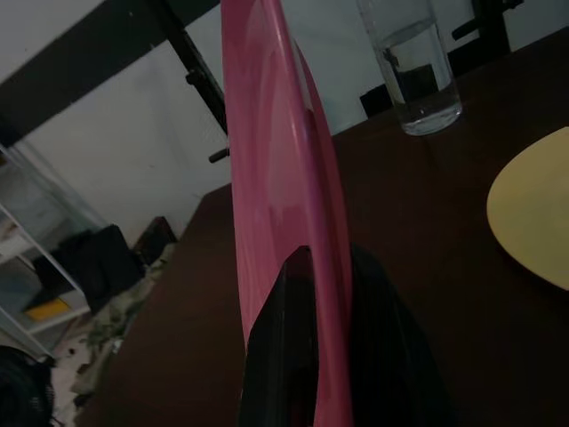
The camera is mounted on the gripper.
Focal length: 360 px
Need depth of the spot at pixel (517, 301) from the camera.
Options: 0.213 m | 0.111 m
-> 0.213 m
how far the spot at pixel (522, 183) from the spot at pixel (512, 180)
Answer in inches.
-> 0.4 in.
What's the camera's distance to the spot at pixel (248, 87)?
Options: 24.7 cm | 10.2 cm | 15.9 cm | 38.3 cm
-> 15.9 cm
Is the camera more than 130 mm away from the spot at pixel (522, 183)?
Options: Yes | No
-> Yes
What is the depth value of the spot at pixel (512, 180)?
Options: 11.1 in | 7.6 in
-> 11.1 in
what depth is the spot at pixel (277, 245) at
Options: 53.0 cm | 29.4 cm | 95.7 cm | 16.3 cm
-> 16.3 cm
